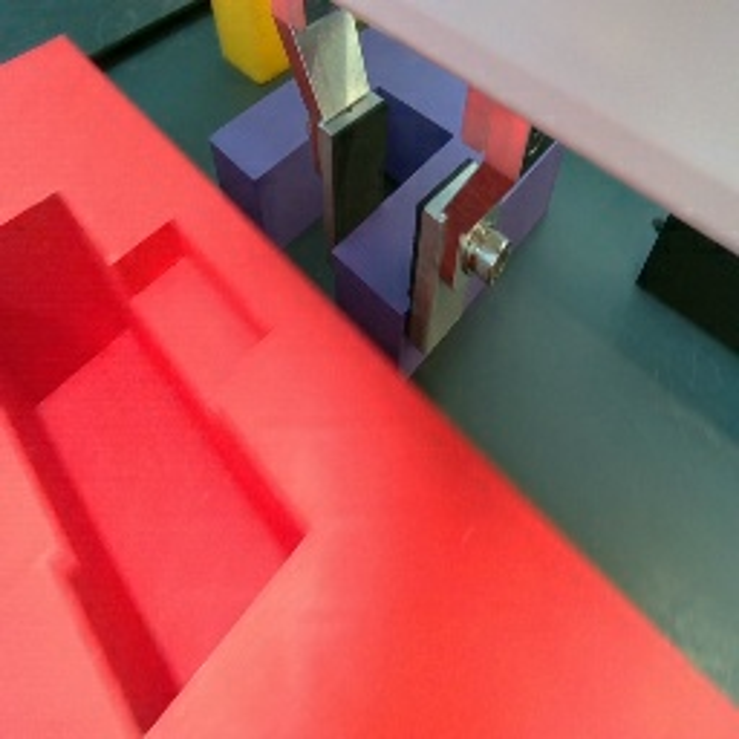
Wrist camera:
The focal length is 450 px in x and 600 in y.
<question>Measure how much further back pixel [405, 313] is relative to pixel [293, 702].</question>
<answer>0.076 m</answer>
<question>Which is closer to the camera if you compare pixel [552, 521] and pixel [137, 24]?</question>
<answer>pixel [552, 521]</answer>
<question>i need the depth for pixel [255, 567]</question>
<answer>0.123 m</answer>
